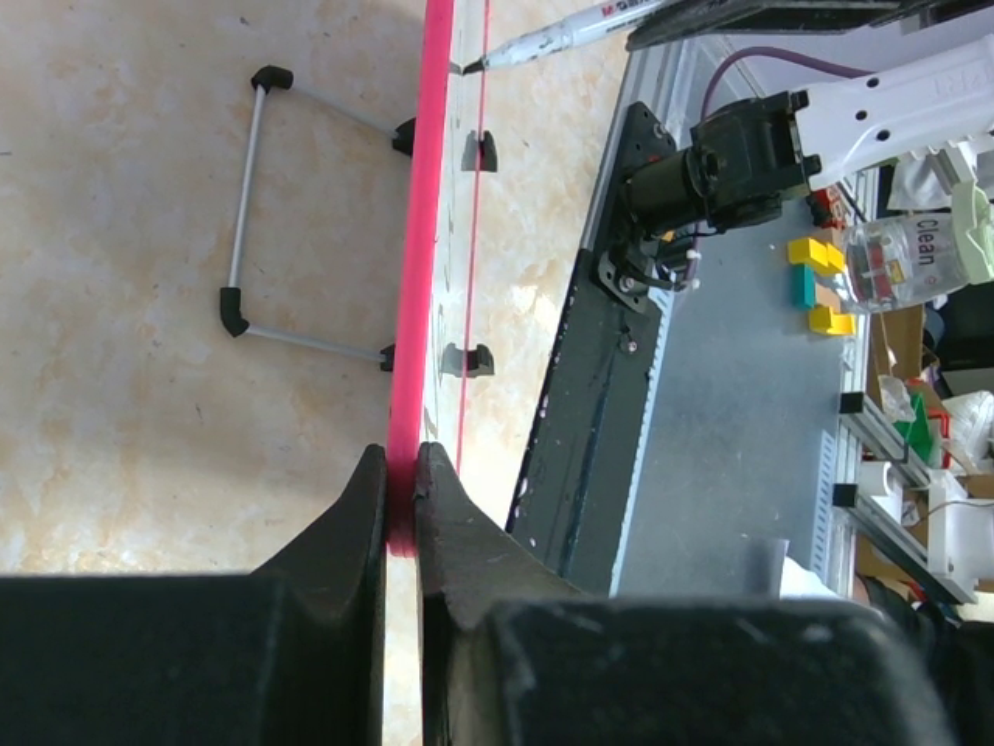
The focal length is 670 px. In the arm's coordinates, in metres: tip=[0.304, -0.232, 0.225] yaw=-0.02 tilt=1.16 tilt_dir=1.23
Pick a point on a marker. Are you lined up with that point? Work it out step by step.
Marker: at (538, 45)
Where the gripper would land if it went straight down: (146, 480)
Error right in the picture ≈ 0.057 m
Error up in the picture ≈ 0.133 m
Picture right, in the arm's axes = (cos(yaw), sin(yaw)) = (cos(-0.02), sin(-0.02)) = (1.000, -0.020)
Picture up, in the arm's axes = (-sin(yaw), cos(yaw)) = (0.020, 1.000)
Move = error right × picture right + error up × picture up = 0.057 × (1.000, -0.020) + 0.133 × (0.020, 1.000) = (0.060, 0.132) m
Target = tip + move = (0.304, -0.232) + (0.060, 0.132) = (0.364, -0.100) m
Length of the move = √(0.060² + 0.132²) = 0.145 m
Lined up (within 0.02 m)? 0.145 ≥ 0.02, so no
